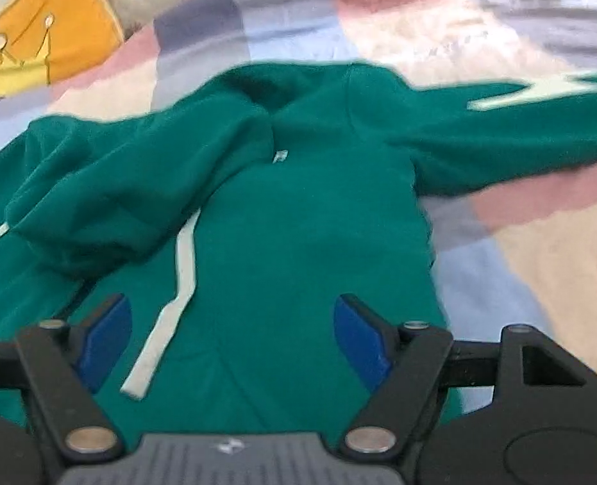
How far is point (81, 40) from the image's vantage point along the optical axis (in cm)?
92.5

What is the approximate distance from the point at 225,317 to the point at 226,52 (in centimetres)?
58.9

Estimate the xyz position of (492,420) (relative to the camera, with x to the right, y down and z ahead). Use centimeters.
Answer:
(2.9, 2.7, 6.4)

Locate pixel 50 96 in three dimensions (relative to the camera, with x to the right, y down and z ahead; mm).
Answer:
(-482, -281, 811)

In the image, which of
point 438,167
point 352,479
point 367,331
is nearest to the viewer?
point 352,479

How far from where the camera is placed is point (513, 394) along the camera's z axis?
7.0cm

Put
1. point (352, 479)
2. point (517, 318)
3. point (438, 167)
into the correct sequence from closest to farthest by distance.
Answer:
1. point (352, 479)
2. point (517, 318)
3. point (438, 167)

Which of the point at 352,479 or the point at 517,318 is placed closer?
the point at 352,479

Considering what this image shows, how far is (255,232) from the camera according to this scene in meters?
0.34

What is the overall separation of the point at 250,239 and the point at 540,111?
29.6 centimetres

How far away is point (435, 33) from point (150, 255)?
1.864 ft

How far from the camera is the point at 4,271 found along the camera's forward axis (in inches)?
15.89

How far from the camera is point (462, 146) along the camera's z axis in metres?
0.39

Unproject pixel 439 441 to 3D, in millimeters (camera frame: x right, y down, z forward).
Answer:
(20, 28, 61)

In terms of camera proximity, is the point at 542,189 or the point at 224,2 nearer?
the point at 542,189

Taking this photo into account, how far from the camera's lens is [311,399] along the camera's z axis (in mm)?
235

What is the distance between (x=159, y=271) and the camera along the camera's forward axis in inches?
13.86

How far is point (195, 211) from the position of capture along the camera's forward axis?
15.49 inches

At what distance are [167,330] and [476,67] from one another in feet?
1.65

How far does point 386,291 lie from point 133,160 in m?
0.23

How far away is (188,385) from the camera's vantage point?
0.856ft

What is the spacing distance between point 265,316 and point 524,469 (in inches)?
9.27

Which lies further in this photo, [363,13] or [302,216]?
[363,13]
